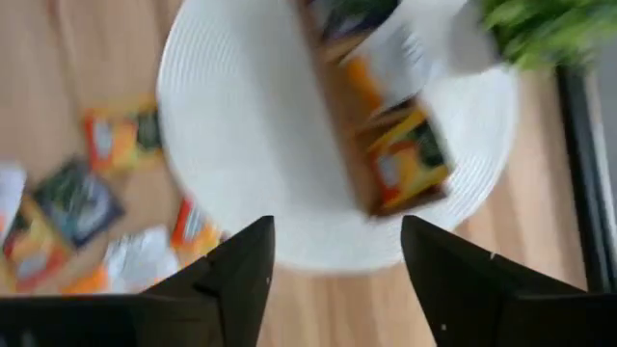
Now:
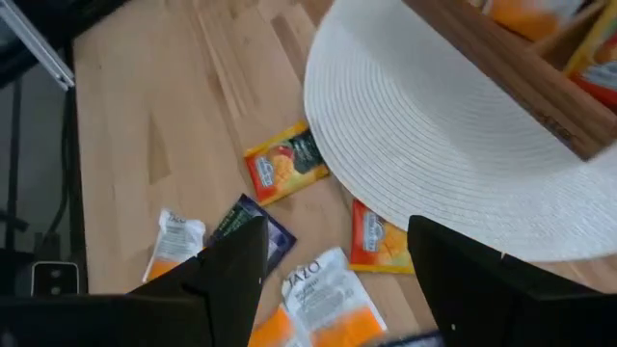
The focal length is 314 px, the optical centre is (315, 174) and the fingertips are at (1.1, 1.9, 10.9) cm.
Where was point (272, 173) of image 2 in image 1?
[110, 140]
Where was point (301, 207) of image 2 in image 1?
[135, 184]
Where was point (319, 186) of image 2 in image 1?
[156, 168]
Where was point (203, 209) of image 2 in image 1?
[27, 159]
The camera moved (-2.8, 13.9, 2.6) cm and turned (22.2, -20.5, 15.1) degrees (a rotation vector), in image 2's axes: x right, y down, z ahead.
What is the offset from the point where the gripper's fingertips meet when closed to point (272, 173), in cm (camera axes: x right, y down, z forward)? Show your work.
Same point in image 1: (110, 140)
Lens distortion: small
Without the rotation = (110, 140) rotated by (-22.2, 20.5, -15.1) degrees = (251, 297)
Disparity in y = 297 - 173 = 124 px
Pixels from centre = 297 - 174 = 123 px
Depth = (focal length · move down - pixels from centre · move ahead) / disparity = (314 · 13.9 - 123 · 2.6) / 124 = (4364.6 - 319.8) / 124 = 4044.8 / 124 = 32.6 cm
Right of the camera = (x - centre x) · depth / focal length = (272 - 315) · 32.6 / 314 = -4.5 cm
Down from the camera = (y - centre y) · depth / focal length = (173 - 174) · 32.6 / 314 = -0.1 cm
Offset = (right, down, depth) - fingertips = (-4.5, -0.1, 32.6) - (1.1, 1.9, 10.9) = (-5.6, -2.0, 21.7) cm
Would the fingertips close on that exact spot? no
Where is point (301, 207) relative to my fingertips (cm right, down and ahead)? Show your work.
Same point in image 1: (135, 184)
Lens distortion: small
Without the rotation = (135, 184) rotated by (-22.2, 20.5, -15.1) degrees = (276, 337)
Disparity in y = 337 - 207 = 130 px
Pixels from centre = 337 - 174 = 163 px
Depth = (focal length · move down - pixels from centre · move ahead) / disparity = (314 · 13.9 - 163 · 2.6) / 130 = (4364.6 - 423.8) / 130 = 3940.8 / 130 = 30.3 cm
Right of the camera = (x - centre x) · depth / focal length = (301 - 315) · 30.3 / 314 = -1.4 cm
Down from the camera = (y - centre y) · depth / focal length = (207 - 174) · 30.3 / 314 = 3.2 cm
Offset = (right, down, depth) - fingertips = (-1.4, 3.2, 30.3) - (1.1, 1.9, 10.9) = (-2.5, 1.3, 19.4) cm
Would the fingertips close on that exact spot? no
